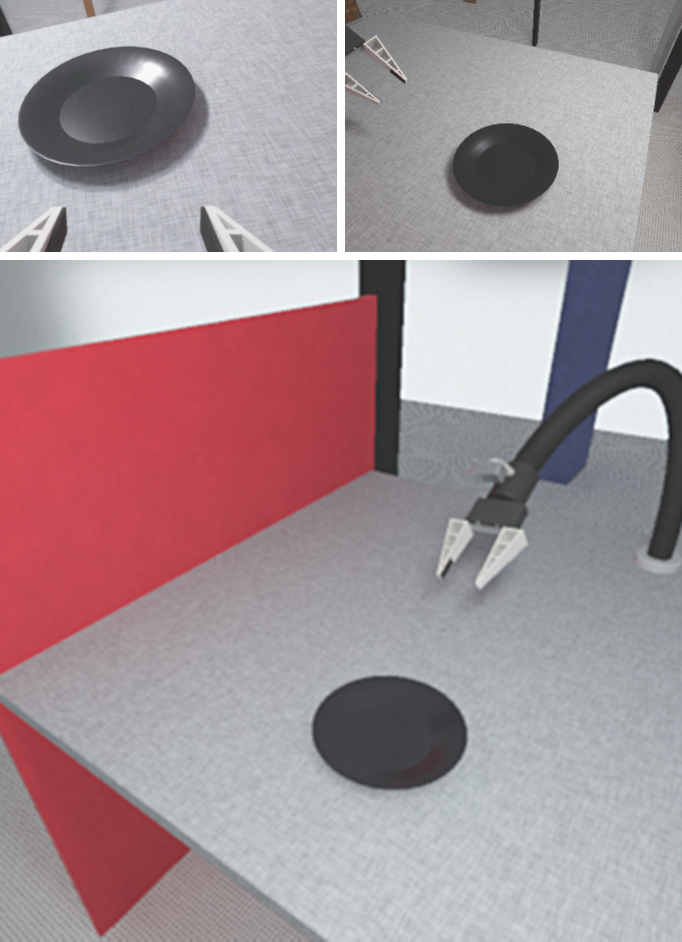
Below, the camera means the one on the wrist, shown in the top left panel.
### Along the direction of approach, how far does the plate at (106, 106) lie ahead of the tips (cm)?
27.4 cm

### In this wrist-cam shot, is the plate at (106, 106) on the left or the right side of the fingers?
Left

